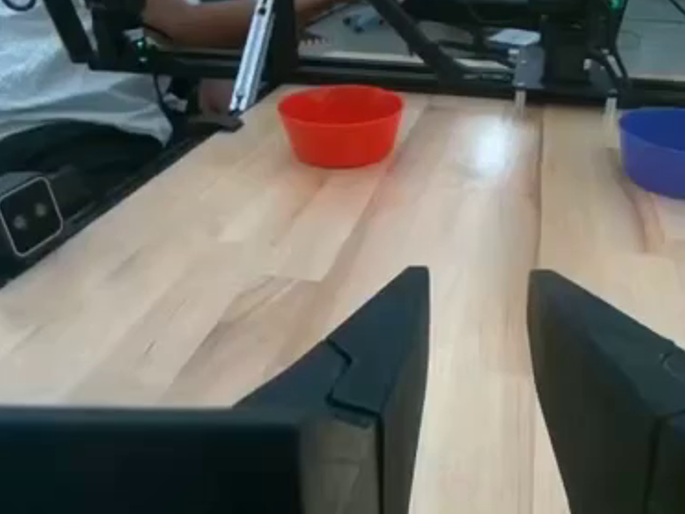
1. How close are the fingertips to the dark blue bowl at (669,153), distance-wise? Measure in centimeters.
41.5
2. What's the sideways correction so the jaws line up with the red bowl at (354,139)? Measure in centimeters.
left 8.1
3. Suppose you drive the end effector forward by 62 cm. Would you still come up short of the red bowl at (354,139)?
no
